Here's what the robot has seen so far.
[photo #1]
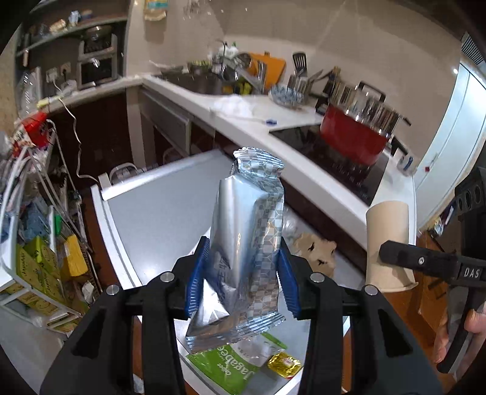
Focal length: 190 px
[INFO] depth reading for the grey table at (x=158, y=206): 36.8cm
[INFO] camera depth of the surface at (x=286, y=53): 78.6cm
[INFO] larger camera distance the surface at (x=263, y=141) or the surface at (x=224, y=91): The surface at (x=224, y=91)
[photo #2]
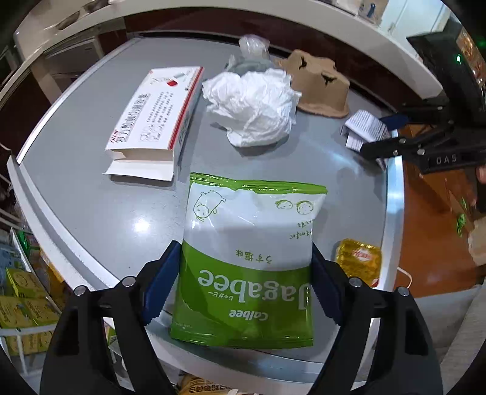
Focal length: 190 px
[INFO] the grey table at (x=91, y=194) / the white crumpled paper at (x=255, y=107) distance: 15.3cm
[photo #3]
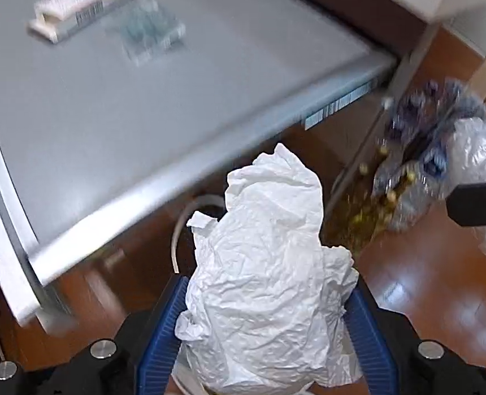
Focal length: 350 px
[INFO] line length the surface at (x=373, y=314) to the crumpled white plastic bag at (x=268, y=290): 3.1cm
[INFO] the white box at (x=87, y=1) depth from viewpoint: 29.9cm
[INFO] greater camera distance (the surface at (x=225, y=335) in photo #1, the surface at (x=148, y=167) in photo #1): The surface at (x=148, y=167) in photo #1
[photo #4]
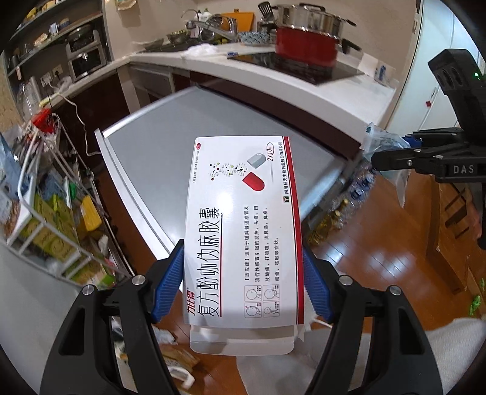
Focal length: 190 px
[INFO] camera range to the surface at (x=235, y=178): 11.5cm
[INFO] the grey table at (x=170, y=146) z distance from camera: 37.5cm
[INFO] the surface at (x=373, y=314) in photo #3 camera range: 8.8cm
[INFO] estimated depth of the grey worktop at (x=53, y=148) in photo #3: 22.8cm
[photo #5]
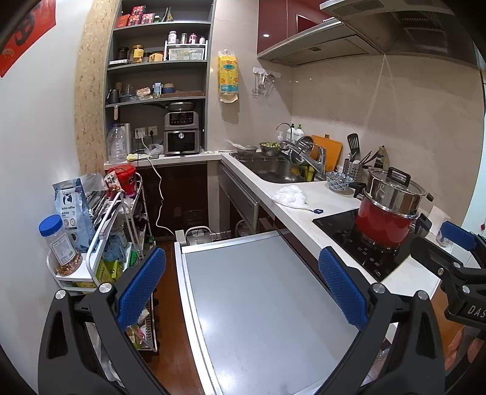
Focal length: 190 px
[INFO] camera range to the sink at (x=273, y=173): 146.8cm
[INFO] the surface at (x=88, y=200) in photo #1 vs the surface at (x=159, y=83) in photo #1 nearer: The surface at (x=159, y=83) in photo #1
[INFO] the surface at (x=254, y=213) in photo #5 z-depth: 85.3cm
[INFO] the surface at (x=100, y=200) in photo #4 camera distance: 113.0cm
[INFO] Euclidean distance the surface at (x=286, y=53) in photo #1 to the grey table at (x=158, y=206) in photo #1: 102.2cm
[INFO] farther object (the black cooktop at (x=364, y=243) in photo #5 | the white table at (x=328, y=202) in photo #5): The white table
